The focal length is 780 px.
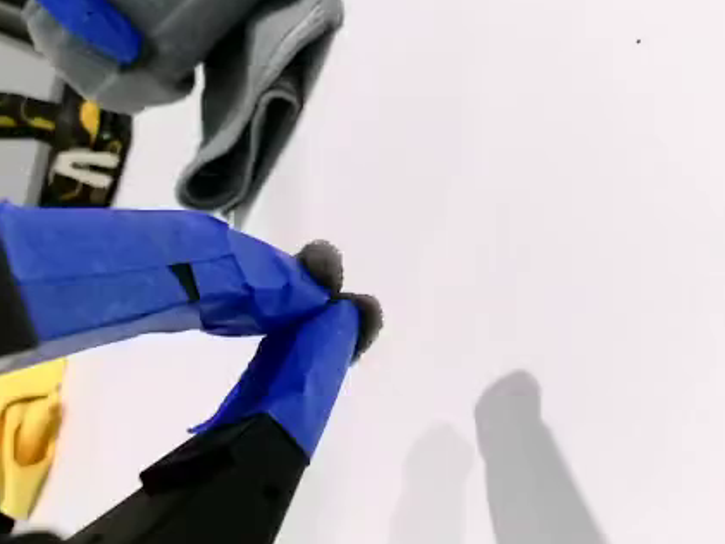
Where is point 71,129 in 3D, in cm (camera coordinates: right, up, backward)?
(-20.7, 10.2, -56.6)

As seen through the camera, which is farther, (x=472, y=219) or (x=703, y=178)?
(x=472, y=219)

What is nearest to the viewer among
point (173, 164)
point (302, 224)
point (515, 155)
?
point (515, 155)

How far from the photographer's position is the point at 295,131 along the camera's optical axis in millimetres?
288

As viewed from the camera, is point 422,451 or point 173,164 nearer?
point 422,451

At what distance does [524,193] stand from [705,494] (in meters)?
0.070

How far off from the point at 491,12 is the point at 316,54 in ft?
0.387

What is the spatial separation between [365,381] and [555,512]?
7.4 centimetres

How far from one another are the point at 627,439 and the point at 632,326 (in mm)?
18

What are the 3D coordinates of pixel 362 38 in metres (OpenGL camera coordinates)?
(0.000, 0.077, -0.253)

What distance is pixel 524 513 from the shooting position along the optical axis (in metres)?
0.141

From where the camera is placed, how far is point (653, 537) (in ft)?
0.384

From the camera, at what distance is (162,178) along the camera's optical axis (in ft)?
1.558

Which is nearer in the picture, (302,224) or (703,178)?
(703,178)

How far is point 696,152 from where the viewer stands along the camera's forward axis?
0.123 meters

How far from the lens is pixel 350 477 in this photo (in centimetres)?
19.6

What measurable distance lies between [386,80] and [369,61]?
0.019 m

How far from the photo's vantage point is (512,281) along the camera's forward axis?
0.157m

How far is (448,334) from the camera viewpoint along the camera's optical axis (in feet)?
0.564

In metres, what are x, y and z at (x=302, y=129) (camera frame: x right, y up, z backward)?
(-0.022, 0.052, -0.283)

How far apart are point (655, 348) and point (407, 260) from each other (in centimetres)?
8.1

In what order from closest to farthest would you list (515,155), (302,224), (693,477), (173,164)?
(693,477)
(515,155)
(302,224)
(173,164)

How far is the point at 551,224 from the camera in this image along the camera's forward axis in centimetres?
15.0
